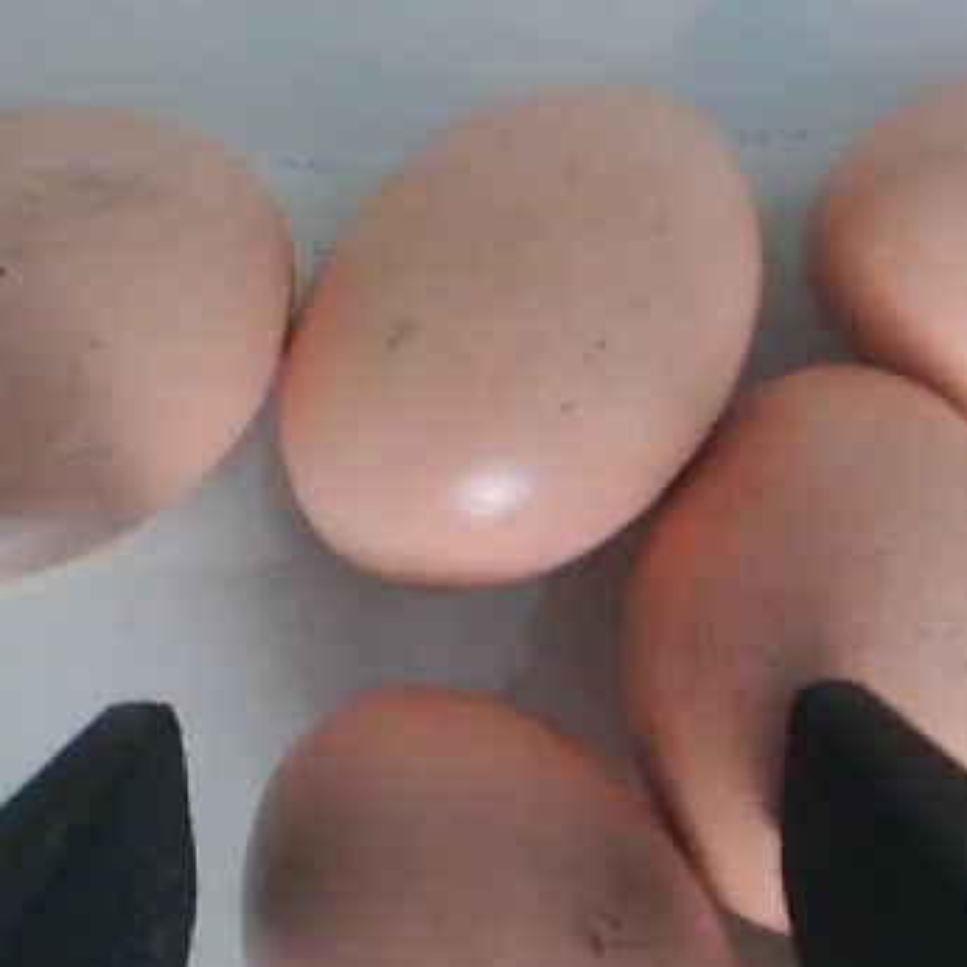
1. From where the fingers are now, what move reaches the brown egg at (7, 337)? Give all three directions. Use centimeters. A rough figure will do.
left 4, up 4, forward 1
